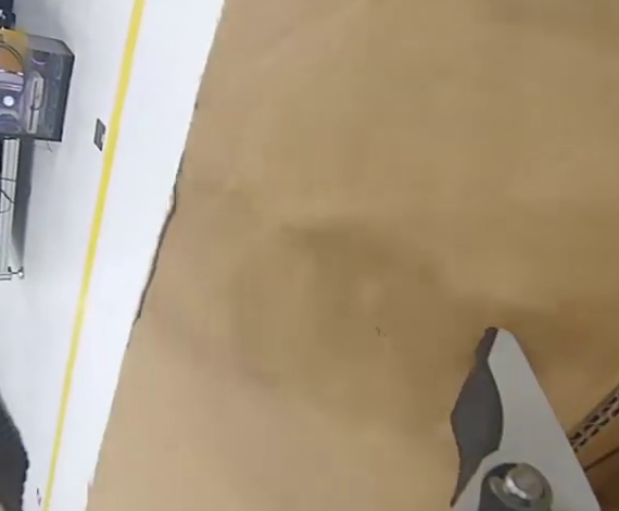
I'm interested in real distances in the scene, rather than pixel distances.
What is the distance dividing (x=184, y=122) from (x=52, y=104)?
1255 millimetres

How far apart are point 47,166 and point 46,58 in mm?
644

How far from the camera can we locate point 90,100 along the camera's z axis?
236.1cm

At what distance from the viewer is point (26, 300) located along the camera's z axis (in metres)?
3.26

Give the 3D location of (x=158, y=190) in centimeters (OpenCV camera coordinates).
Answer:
(-55.6, -24.1, 188.9)

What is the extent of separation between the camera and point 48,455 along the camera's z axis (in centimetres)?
300.1

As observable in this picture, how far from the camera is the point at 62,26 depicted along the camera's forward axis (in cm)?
265.7

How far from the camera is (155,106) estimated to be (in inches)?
74.62

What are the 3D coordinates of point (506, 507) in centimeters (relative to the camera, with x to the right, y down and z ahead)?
(3.2, 4.0, 8.5)

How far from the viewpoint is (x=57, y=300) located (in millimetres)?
2783

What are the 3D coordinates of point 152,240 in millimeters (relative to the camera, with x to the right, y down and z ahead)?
(-594, -59, 1934)

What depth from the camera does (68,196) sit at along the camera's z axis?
2.60 metres

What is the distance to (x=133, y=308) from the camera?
6.722 feet

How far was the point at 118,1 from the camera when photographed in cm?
213.6
